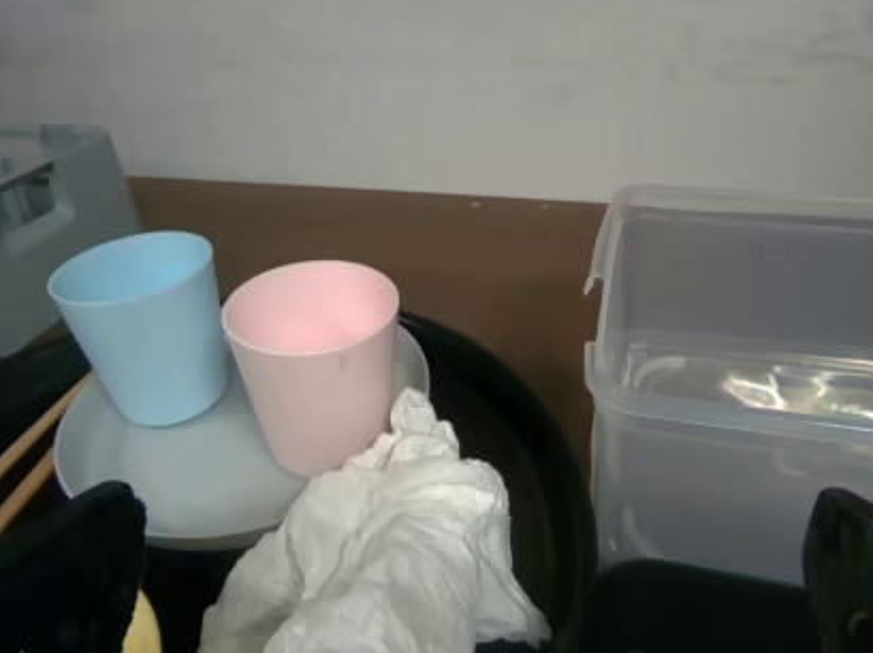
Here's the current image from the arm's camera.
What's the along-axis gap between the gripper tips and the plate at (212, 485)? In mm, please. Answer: Around 185 mm
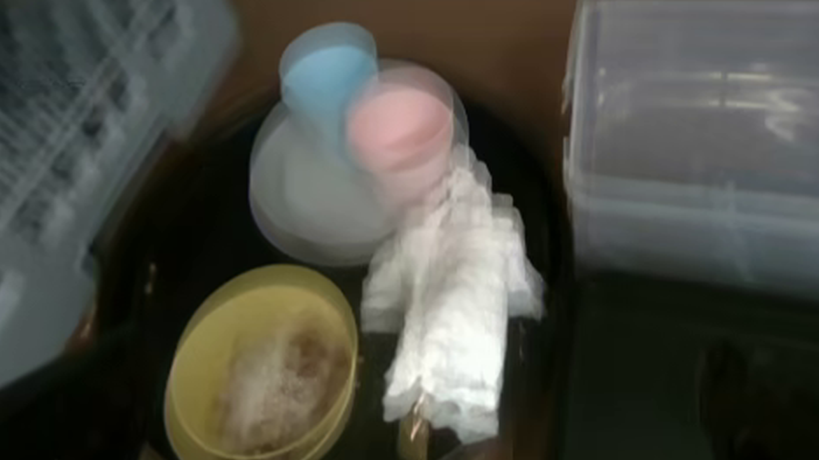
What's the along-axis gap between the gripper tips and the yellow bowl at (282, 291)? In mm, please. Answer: Around 239 mm
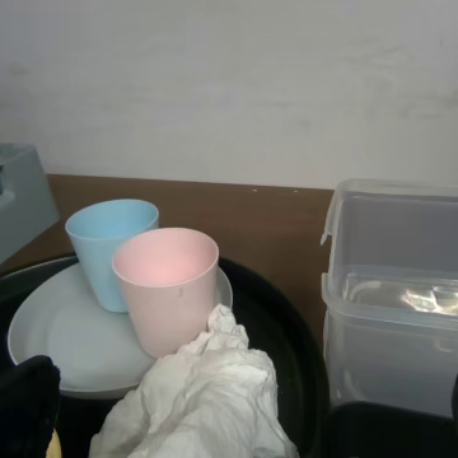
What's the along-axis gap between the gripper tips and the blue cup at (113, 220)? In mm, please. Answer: Around 283 mm
